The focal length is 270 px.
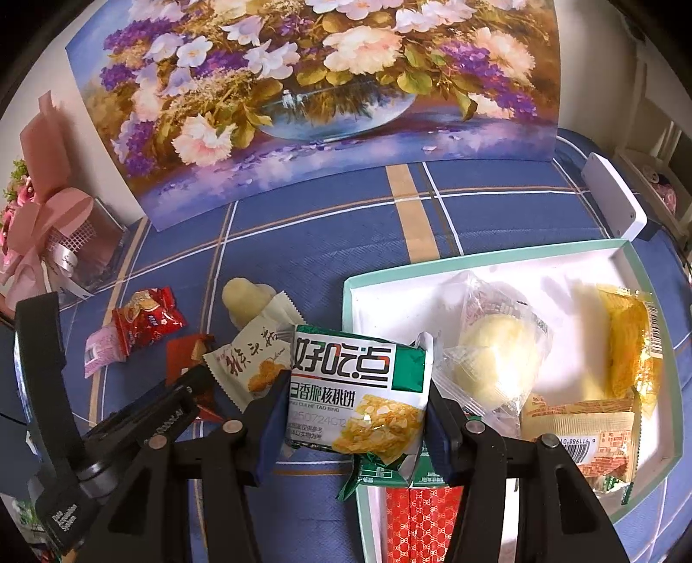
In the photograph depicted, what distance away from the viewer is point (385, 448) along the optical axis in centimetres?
8.9

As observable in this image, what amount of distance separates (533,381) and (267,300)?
205 mm

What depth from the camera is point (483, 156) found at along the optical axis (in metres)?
0.255

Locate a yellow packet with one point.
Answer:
(628, 347)

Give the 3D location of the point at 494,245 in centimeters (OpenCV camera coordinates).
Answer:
(12.7, -5.2, 20.5)

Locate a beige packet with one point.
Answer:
(587,428)

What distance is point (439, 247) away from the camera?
21.4 centimetres

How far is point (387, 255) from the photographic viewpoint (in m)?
0.221

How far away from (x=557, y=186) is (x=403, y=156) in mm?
195

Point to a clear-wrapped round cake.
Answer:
(493, 364)

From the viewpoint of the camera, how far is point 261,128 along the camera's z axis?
23.0 cm

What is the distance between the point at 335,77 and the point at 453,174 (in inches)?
6.43

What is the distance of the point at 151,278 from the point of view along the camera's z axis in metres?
0.281

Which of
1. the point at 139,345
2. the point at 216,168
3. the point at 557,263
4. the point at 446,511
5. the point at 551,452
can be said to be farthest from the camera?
the point at 216,168

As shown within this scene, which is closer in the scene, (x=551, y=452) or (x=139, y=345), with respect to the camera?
(x=551, y=452)

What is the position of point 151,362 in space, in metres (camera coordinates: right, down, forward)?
(-0.214, 0.062, 0.223)

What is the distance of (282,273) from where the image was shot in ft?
0.769

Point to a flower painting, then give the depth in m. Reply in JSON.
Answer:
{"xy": [311, 91], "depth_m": 0.202}

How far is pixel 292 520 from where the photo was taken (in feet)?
0.465

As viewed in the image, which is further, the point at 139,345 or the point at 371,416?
the point at 139,345

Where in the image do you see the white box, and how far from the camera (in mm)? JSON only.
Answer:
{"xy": [410, 282], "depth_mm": 189}

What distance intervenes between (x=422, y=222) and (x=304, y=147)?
15.5cm
